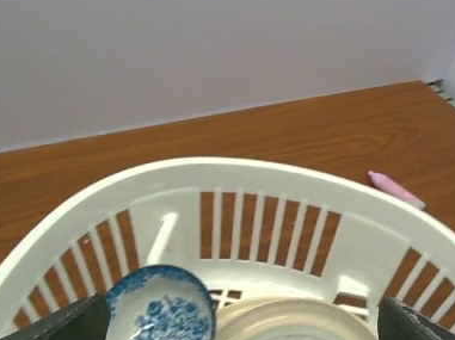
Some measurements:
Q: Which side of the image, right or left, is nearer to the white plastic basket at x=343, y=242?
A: right
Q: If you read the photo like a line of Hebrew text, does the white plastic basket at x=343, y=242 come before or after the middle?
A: before
